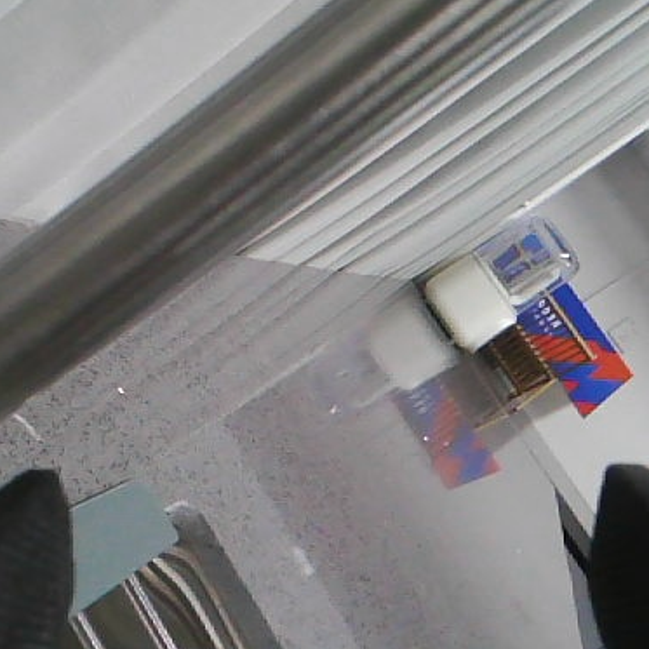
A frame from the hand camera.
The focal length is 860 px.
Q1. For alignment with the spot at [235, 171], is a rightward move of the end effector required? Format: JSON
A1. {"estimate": false}

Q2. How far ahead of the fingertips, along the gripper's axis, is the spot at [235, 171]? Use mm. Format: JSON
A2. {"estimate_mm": 28}

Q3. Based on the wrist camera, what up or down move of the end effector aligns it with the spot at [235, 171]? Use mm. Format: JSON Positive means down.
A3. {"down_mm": -44}

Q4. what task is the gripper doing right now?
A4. No clear task is visible; the gripper looks open and empty over a speckled counter.

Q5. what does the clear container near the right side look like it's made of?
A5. It looks like clear plastic or glass.

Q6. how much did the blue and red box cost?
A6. Can't tell from a photo.

